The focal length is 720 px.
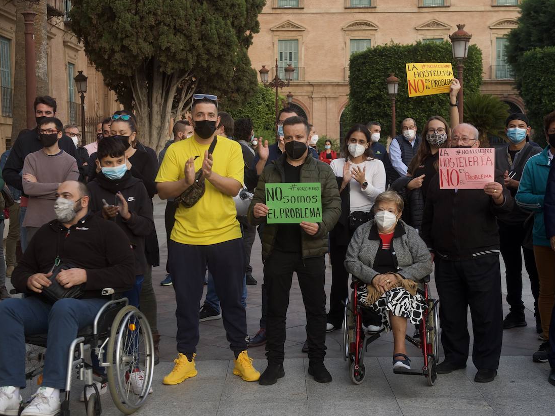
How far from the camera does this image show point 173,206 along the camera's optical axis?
6101mm

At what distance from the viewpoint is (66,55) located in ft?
86.2

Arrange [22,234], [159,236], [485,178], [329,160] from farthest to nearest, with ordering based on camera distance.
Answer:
1. [329,160]
2. [159,236]
3. [22,234]
4. [485,178]

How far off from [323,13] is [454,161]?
41843 millimetres

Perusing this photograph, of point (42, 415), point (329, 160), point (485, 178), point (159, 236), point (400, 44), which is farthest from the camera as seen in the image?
point (400, 44)

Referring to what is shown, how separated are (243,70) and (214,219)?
19.1 meters

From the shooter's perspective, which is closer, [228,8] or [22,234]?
[22,234]

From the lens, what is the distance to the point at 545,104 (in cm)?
3159

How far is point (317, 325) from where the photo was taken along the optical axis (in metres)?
5.33

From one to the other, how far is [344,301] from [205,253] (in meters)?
1.46

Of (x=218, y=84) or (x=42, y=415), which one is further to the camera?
(x=218, y=84)

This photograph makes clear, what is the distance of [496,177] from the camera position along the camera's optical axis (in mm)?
5396

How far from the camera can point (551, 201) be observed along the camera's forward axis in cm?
508

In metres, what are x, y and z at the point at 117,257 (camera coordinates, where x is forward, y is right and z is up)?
(4.78, -1.06, -0.32)

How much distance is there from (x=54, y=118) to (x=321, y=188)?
2739 mm

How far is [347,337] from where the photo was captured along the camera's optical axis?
17.6 ft

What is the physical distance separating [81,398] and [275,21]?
141 ft

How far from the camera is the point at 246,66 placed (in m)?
24.0

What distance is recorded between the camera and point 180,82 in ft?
76.8

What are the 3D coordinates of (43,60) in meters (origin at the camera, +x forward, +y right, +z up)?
(16.40, -5.30, 3.35)

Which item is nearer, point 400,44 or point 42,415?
point 42,415

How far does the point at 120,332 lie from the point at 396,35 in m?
42.9

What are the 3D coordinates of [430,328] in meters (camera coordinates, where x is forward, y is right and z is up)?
(5.08, 1.09, -0.86)
